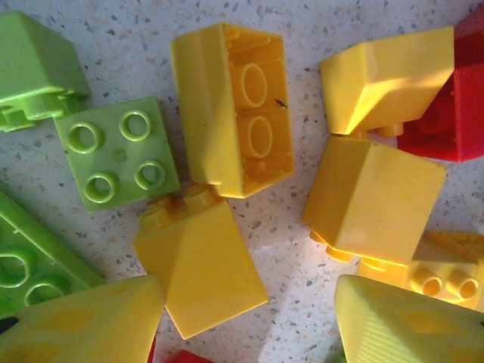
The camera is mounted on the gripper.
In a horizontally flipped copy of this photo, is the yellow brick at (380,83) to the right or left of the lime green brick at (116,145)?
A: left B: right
A
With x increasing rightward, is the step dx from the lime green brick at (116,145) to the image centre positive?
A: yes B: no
A
